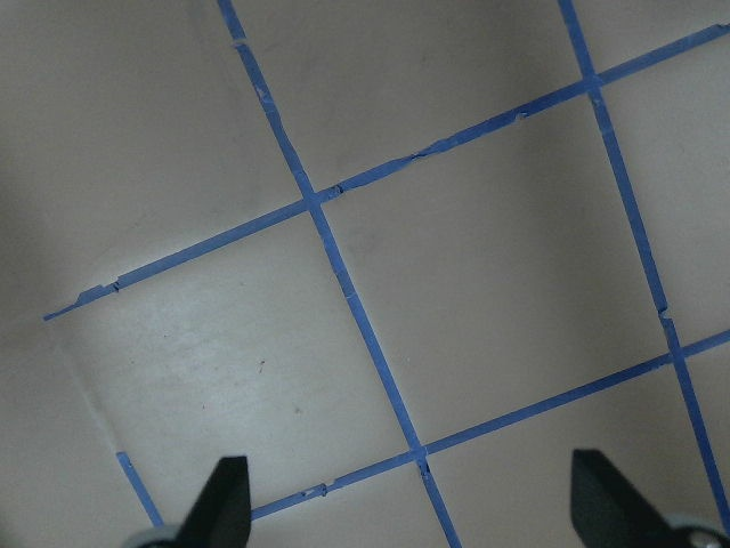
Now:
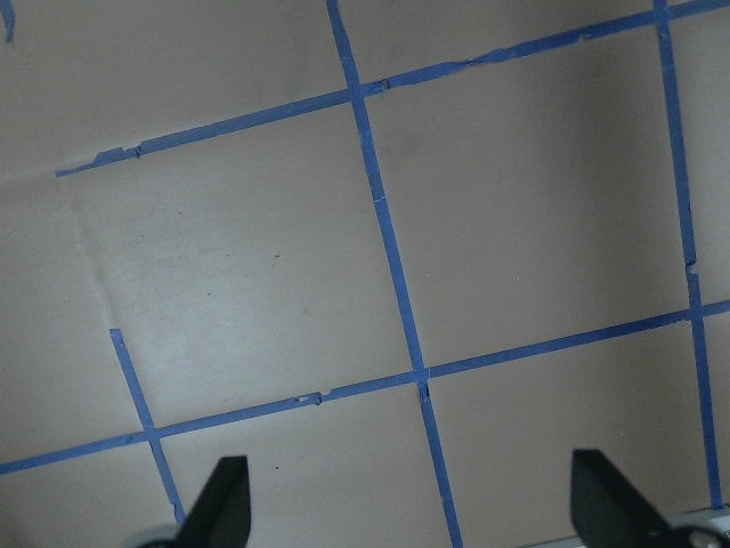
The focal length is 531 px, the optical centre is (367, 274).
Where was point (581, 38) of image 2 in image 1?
[517, 117]
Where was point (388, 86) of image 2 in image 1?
[341, 190]
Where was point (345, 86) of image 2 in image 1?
[300, 196]
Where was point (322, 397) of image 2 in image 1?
[327, 488]
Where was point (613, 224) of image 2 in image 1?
[579, 284]
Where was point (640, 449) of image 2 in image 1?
[646, 492]
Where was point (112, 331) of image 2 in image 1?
[118, 455]
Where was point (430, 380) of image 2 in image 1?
[428, 457]
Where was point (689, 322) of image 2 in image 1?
[672, 365]
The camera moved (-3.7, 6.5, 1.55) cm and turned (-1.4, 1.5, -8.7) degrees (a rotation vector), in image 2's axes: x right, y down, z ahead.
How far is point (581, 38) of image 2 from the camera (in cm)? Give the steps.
Same point in image 1: (517, 117)
Lens distortion: small
Corrected for the turn = (517, 117) rotated by (1.4, -1.5, 8.7) degrees = (526, 128)
Shift in y = 128 - 38 = 90 px
Pixels from centre = 128 - 274 = -146 px
Depth = (focal length * move down - pixels from centre * move ahead) / shift = (531 * 6.5 - (-146) * 1.55) / 90 = (3451.5 - (-226.3)) / 90 = 3677.8 / 90 = 40.9 cm
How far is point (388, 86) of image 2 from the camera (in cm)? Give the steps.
Same point in image 1: (341, 190)
Lens distortion: small
Corrected for the turn = (341, 190) rotated by (1.4, -1.5, 8.7) degrees = (341, 173)
Shift in y = 173 - 86 = 87 px
Pixels from centre = 173 - 274 = -101 px
Depth = (focal length * move down - pixels from centre * move ahead) / shift = (531 * 6.5 - (-101) * 1.55) / 87 = (3451.5 - (-156.55)) / 87 = 3608.05 / 87 = 41.5 cm
